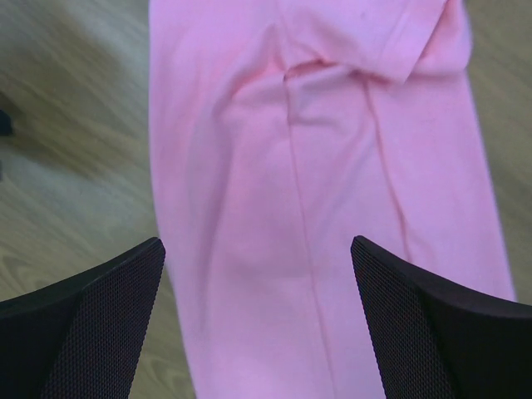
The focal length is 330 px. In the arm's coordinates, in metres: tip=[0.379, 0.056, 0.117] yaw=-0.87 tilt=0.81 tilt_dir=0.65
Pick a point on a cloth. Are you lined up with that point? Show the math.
Cloth: at (312, 122)
Spot straight below the gripper: (254, 219)
Offset right in the picture ≈ 0.044 m
Offset up in the picture ≈ 0.070 m
Picture right, in the arm's axes = (cos(yaw), sin(yaw)) = (cos(-0.87), sin(-0.87)) = (0.645, -0.764)
Picture up, in the arm's axes = (-sin(yaw), cos(yaw)) = (0.764, 0.645)
Move = offset right × picture right + offset up × picture up = 0.044 × (0.645, -0.764) + 0.070 × (0.764, 0.645) = (0.082, 0.012) m
Goal = tip + move = (0.379, 0.056) + (0.082, 0.012) = (0.461, 0.068) m
Distance to move = √(0.082² + 0.012²) = 0.083 m
Lined up (within 0.02 m)? 0.083 ≥ 0.02, so no
